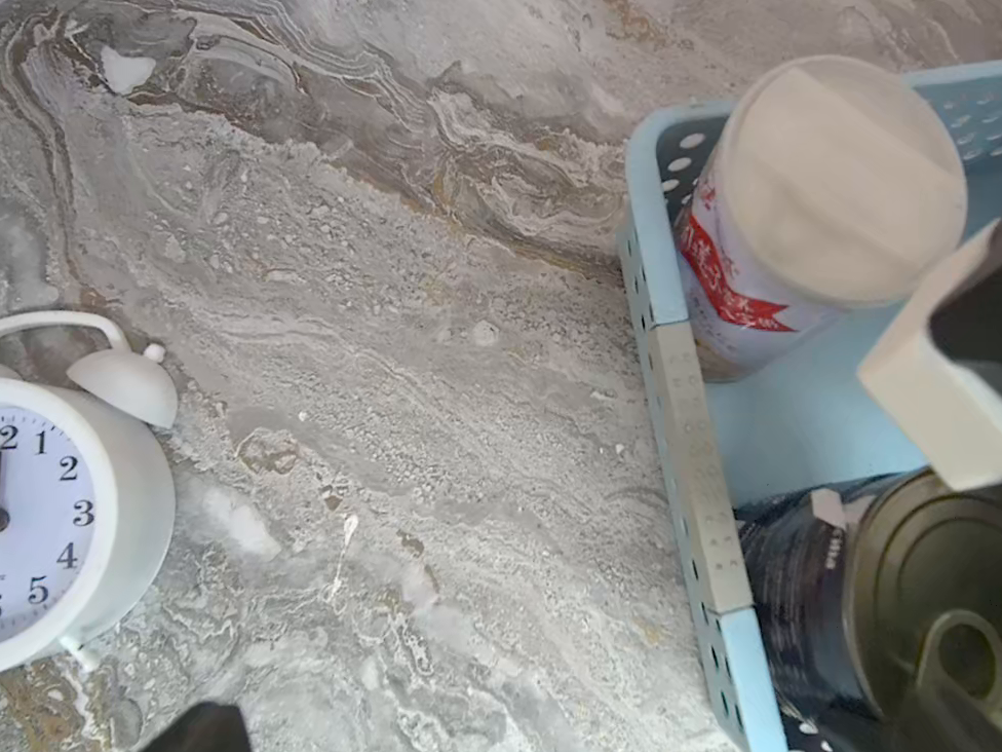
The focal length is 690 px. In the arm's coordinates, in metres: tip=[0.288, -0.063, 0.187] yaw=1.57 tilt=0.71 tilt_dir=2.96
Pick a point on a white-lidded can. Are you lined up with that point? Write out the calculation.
White-lidded can: pixel (826, 209)
Spot straight below the gripper: (508, 575)
Gap right in the picture ~ 0.073 m
Gap up in the picture ~ 0.093 m
Picture right, in the arm's axes = (cos(yaw), sin(yaw)) = (cos(1.57), sin(1.57)) = (0.001, 1.000)
Picture up, in the arm's axes = (-sin(yaw), cos(yaw)) = (-1.000, 0.001)
Move = gap right * picture right + gap up * picture up = 0.073 * (0.001, 1.000) + 0.093 * (-1.000, 0.001) = (-0.093, 0.073) m
Target = tip + move = (0.288, -0.063) + (-0.093, 0.073) = (0.195, 0.010) m
Length of the move = sqrt((-0.093)**2 + 0.073**2) = 0.118 m
Lined up (within 0.02 m)? 0.118 >= 0.02, so no
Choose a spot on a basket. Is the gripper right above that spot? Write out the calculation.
Basket: pixel (778, 431)
Spot straight below the gripper: (508, 575)
Gap right in the picture ~ 0.111 m
Gap up in the picture ~ 0.050 m
Picture right, in the arm's axes = (cos(yaw), sin(yaw)) = (cos(1.57), sin(1.57)) = (0.001, 1.000)
Picture up, in the arm's axes = (-sin(yaw), cos(yaw)) = (-1.000, 0.001)
Move = gap right * picture right + gap up * picture up = 0.111 * (0.001, 1.000) + 0.050 * (-1.000, 0.001) = (-0.050, 0.111) m
Target = tip + move = (0.288, -0.063) + (-0.050, 0.111) = (0.238, 0.048) m
Length of the move = sqrt((-0.050)**2 + 0.111**2) = 0.122 m
Lined up (within 0.02 m)? 0.122 >= 0.02, so no
